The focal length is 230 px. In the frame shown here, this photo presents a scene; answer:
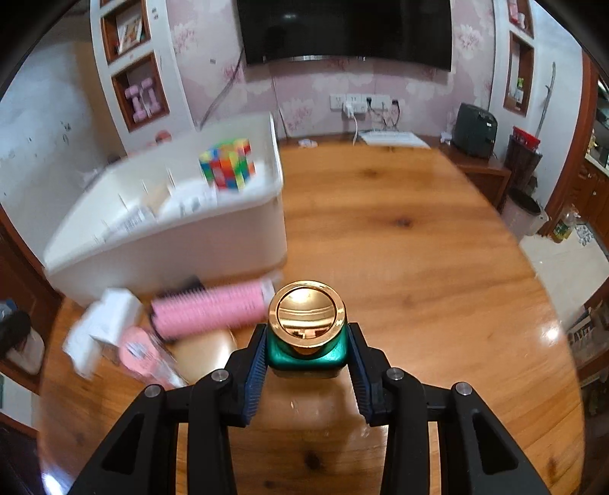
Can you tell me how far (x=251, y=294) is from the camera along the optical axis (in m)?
0.16

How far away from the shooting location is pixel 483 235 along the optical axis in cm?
22.2

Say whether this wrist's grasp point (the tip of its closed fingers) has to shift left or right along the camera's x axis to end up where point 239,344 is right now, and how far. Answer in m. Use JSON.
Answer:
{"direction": "left", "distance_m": 0.054}

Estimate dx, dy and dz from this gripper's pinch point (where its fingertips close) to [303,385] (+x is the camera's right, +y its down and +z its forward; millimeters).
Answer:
(-4, 43, 18)

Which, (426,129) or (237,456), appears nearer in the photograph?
(237,456)

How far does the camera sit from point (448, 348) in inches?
5.94

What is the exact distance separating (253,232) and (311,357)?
0.11m

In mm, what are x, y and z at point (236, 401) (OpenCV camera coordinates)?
(-23, 43, 65)

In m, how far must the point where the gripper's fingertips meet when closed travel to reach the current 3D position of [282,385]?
0.05

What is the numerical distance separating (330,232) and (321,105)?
112.5 cm

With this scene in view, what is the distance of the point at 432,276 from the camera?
0.19 meters

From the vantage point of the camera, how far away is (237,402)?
0.211 ft

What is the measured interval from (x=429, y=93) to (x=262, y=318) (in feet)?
4.85

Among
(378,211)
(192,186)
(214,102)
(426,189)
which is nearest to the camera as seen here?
(378,211)

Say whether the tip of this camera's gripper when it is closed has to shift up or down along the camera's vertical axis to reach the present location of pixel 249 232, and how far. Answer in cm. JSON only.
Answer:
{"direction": "up", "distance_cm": 6.3}

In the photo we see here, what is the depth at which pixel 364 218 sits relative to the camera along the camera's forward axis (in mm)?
249

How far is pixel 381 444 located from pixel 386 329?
8.7cm

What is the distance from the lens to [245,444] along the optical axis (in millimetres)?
121

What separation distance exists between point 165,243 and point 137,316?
3.80 inches

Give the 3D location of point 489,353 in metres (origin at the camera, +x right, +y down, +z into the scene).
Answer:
(0.148, 0.069, 0.141)

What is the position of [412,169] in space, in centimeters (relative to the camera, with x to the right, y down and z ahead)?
(16.4, -15.7, 32.0)

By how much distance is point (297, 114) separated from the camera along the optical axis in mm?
1046

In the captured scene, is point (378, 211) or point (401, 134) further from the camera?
point (401, 134)

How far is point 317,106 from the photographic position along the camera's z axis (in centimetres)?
101.4

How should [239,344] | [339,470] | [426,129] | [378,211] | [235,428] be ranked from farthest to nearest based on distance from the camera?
[426,129]
[378,211]
[239,344]
[235,428]
[339,470]

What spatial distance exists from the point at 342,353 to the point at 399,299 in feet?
0.35

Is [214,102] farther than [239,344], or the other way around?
[214,102]
